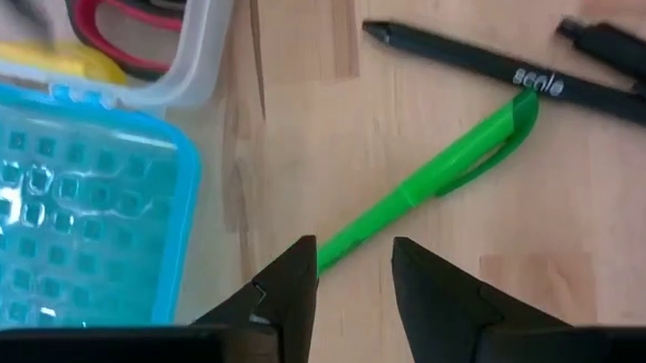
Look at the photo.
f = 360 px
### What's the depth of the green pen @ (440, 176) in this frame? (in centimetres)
14.5 centimetres

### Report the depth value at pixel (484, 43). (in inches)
5.9 inches

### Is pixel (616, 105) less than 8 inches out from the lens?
Yep

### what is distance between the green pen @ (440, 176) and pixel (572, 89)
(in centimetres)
6.1 centimetres

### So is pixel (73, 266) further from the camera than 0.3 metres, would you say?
Nope

